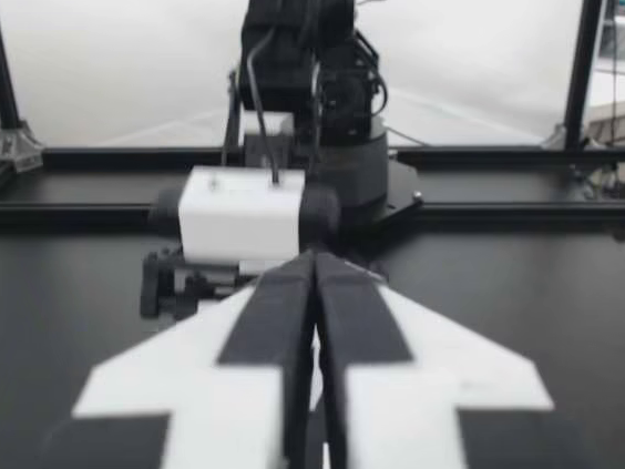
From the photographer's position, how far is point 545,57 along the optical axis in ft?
2.948

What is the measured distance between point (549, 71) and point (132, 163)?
0.554 m

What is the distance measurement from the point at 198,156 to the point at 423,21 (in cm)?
34.1

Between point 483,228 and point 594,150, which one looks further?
point 594,150

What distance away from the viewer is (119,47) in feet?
3.077

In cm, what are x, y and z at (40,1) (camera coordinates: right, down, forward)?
(-34.2, -29.3, 89.4)

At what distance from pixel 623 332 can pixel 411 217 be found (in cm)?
26.1

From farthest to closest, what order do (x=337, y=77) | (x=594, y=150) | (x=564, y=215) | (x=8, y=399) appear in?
(x=594, y=150)
(x=564, y=215)
(x=337, y=77)
(x=8, y=399)

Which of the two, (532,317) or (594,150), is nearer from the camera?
(532,317)

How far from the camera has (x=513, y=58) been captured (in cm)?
91.0

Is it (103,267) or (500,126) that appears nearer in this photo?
(103,267)

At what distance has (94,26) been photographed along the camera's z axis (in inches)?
36.24

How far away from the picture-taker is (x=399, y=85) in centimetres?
96.2

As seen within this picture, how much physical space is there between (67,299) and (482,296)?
1.260 ft

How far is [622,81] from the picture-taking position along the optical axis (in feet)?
3.729

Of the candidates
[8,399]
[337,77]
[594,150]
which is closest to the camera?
[8,399]

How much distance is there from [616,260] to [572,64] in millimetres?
307

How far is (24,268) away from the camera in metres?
0.710

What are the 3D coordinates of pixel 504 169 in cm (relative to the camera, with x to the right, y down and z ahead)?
(24.5, -8.3, 89.8)

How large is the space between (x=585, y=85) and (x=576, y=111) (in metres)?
0.034

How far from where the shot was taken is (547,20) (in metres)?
0.877

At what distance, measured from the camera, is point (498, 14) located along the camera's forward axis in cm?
88.8

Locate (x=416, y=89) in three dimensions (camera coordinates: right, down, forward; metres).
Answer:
(0.141, -0.197, 0.960)
